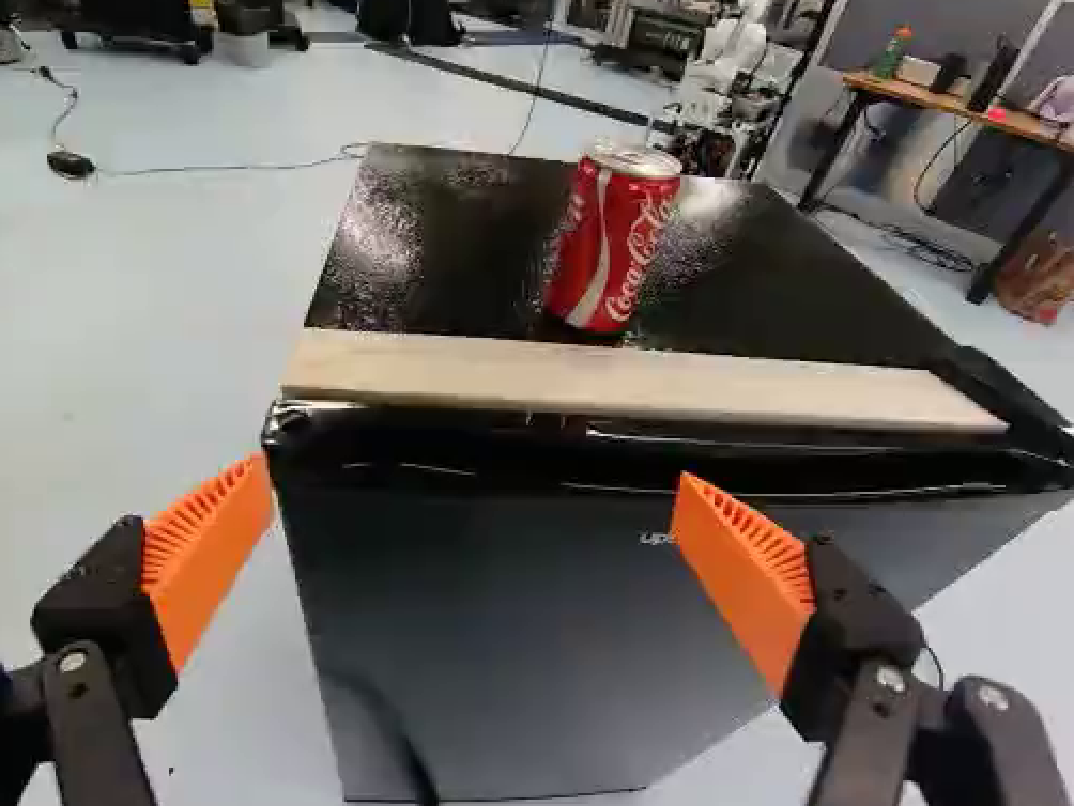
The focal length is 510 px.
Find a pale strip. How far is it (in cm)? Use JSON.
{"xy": [630, 375], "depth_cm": 30.8}
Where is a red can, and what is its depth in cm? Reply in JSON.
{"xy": [615, 246], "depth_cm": 28.9}
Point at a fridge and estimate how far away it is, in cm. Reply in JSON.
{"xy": [491, 618], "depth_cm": 36.1}
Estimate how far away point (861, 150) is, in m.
2.860
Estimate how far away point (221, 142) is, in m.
2.541
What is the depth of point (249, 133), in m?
2.680
